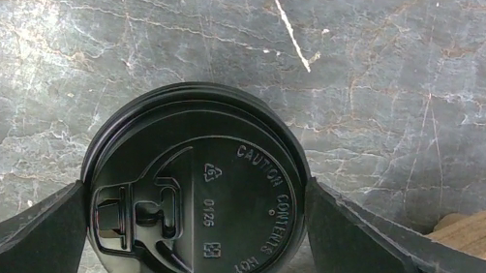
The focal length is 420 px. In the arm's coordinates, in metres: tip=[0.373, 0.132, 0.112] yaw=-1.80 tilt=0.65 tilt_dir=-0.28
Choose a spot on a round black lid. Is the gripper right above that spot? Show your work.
Round black lid: pixel (195, 166)
Going straight down, the gripper lands at: (195, 190)
Offset right in the picture ~ -0.001 m
Offset up in the picture ~ 0.011 m
Picture right, in the arm's axes = (cos(yaw), sin(yaw)) = (cos(-1.80), sin(-1.80)) = (-0.227, -0.974)
Picture up, in the arm's axes = (-sin(yaw), cos(yaw)) = (0.974, -0.227)
Move = offset right * picture right + offset up * picture up = -0.001 * (-0.227, -0.974) + 0.011 * (0.974, -0.227) = (0.011, -0.002) m
New position = tip + move = (0.373, 0.132) + (0.011, -0.002) = (0.384, 0.130) m
Length of the move = sqrt(0.011**2 + (-0.002)**2) = 0.011 m
Lined up (within 0.02 m)? 0.011 < 0.02, so yes
